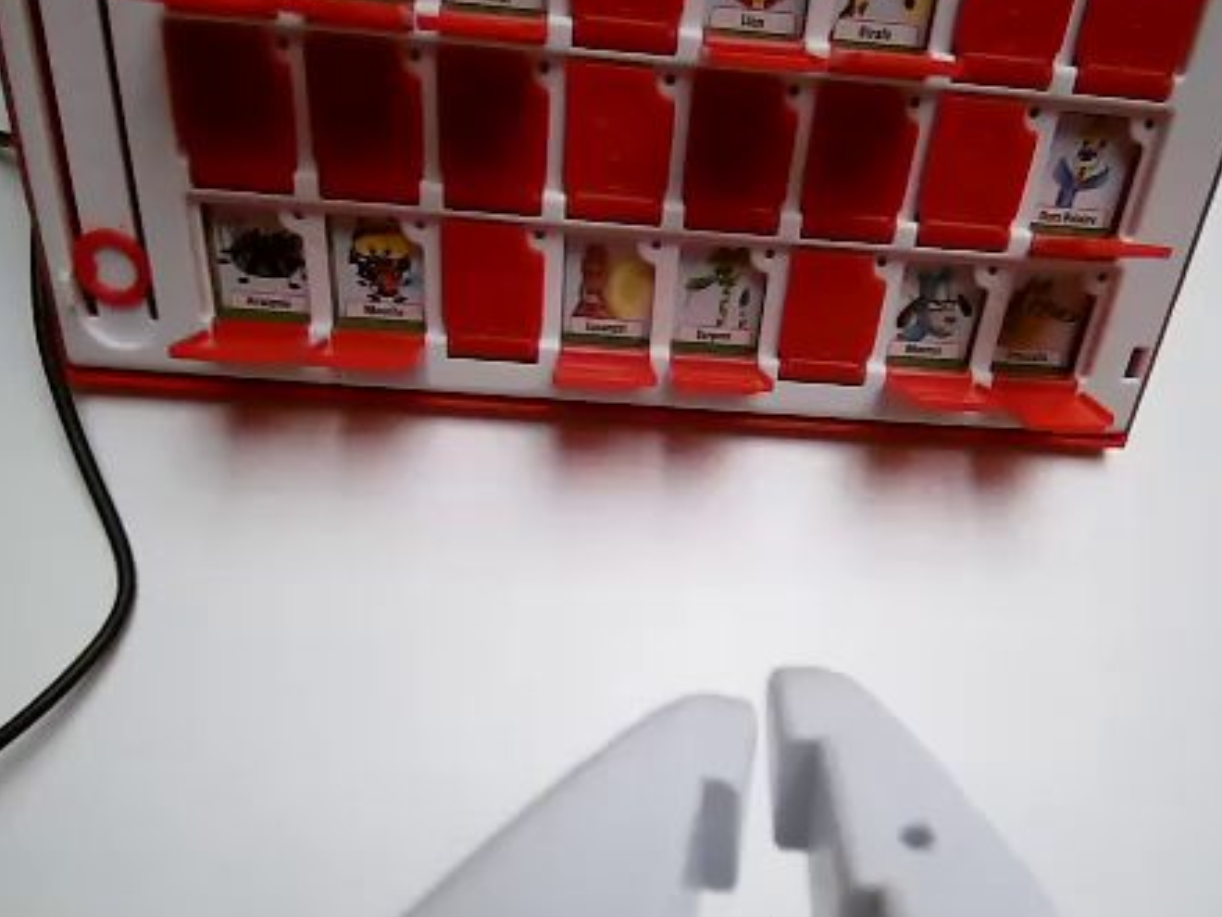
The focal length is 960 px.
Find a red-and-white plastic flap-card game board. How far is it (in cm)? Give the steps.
Location: (784, 195)
Edges: (31, 204), (1206, 204)
Size in pixels = 1206 − 31 = 1175 px
Physical size ≈ 30.6 cm
Depth = focal length × physical size / size in pixels = 960 × 30.6 / 1175 = 25.0 cm
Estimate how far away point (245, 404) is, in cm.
28.0
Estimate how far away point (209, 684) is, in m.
0.257
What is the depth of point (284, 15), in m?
0.227
